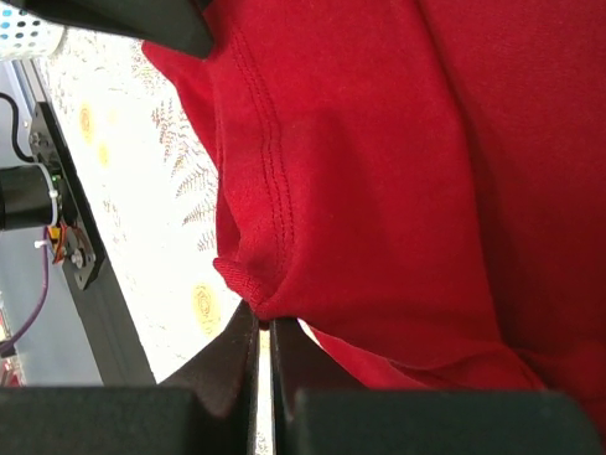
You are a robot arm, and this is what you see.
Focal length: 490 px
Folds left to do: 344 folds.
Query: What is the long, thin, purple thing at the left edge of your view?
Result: A cable
Query: How do pixel (186, 358) and pixel (512, 71) compare, which is closer to the camera?
Result: Pixel (512, 71).
Query: From the camera, how far is pixel (591, 14)? Round it.
Result: 5 in.
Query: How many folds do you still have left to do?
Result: I have 344 folds left to do.
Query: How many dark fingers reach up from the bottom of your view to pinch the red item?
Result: Two dark fingers are pinching the red item.
Query: Say the depth of pixel (141, 321). Round it.
Result: 15 in.
Query: Tell me if the red cloth seen at (431, 159) is beyond 4 in from the camera.
Result: Yes.
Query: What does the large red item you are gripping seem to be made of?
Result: Fabric
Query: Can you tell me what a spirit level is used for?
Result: A spirit level is used to check whether a surface is perfectly horizontal or vertical.
